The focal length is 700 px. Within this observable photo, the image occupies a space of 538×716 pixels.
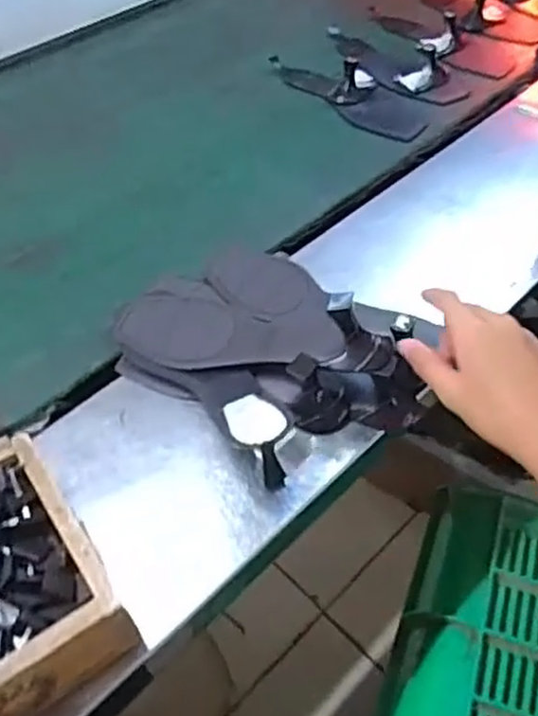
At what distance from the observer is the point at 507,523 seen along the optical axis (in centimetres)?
73.7

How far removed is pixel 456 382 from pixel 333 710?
867 mm

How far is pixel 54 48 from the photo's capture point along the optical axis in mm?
1008

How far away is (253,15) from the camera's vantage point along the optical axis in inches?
41.87

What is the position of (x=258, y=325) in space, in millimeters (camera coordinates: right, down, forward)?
(-9, -28, 595)

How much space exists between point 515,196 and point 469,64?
0.309m

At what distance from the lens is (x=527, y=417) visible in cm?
42.9

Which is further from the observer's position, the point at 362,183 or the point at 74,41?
the point at 74,41

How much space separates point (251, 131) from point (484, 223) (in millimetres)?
327

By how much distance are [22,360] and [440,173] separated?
48.2 cm

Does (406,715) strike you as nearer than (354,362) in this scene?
No

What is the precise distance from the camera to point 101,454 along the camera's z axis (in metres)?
0.553

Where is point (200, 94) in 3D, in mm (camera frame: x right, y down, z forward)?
(-95, -366, 956)

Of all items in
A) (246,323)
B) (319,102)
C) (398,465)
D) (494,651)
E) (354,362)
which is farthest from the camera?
(398,465)

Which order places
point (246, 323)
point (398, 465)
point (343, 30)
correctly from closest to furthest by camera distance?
point (246, 323) < point (343, 30) < point (398, 465)

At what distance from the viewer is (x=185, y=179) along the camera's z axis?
2.664 ft

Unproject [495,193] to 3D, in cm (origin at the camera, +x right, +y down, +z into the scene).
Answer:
(24.9, -18.1, 75.2)

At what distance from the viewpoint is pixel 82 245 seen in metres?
0.730

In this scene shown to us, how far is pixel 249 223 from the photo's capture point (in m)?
0.762

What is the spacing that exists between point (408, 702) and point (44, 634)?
377 millimetres

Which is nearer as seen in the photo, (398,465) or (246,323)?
(246,323)

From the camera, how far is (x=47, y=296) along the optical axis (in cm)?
68.2

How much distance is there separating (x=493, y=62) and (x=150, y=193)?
526 mm
